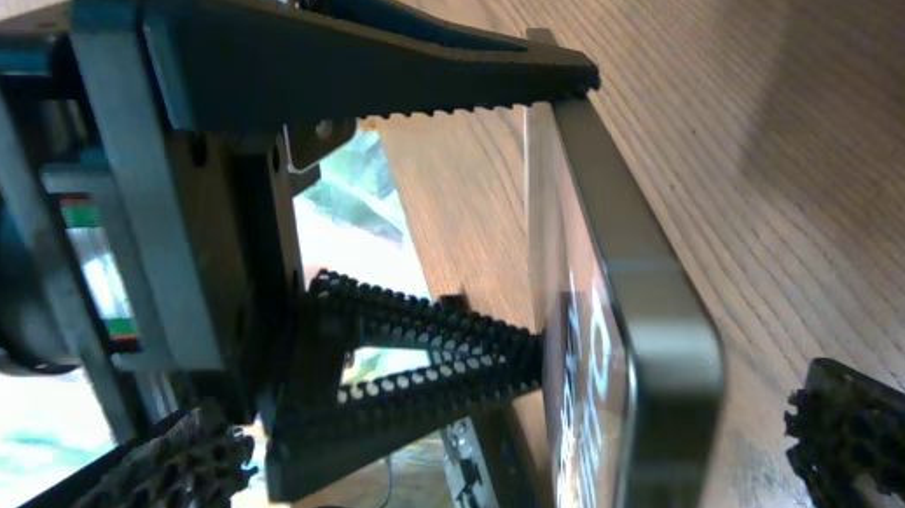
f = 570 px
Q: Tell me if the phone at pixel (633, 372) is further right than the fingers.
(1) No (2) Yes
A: (2) Yes
